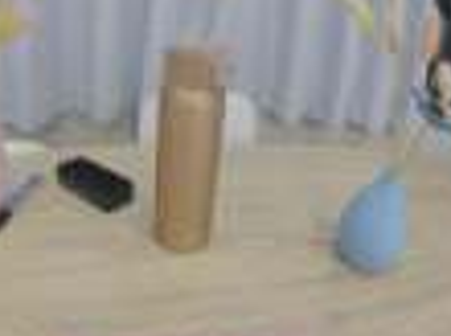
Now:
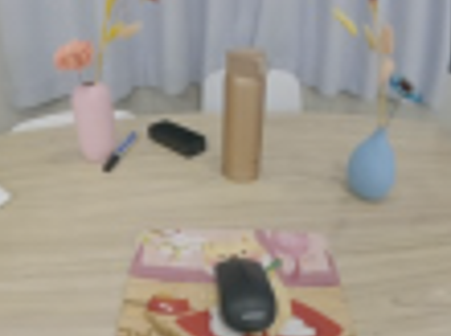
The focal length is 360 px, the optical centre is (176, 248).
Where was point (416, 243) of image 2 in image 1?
[434, 335]
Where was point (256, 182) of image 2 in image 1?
[204, 251]
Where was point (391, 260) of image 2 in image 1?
out of view
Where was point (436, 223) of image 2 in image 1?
out of view
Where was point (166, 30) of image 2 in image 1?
[98, 42]
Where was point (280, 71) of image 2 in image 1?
[234, 94]
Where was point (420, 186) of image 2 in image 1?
[422, 242]
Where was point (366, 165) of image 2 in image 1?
[372, 227]
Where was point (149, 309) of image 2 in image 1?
out of view
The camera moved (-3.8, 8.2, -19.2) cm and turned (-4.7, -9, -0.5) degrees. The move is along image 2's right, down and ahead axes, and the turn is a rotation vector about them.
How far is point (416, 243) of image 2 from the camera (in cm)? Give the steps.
Match in image 1: (434, 335)
Lens distortion: too large to triangulate
Estimated depth ~ 46.1 cm
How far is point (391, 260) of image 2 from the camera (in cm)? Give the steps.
Match in image 1: out of view, so can't triangulate
Estimated depth ~ 43.9 cm
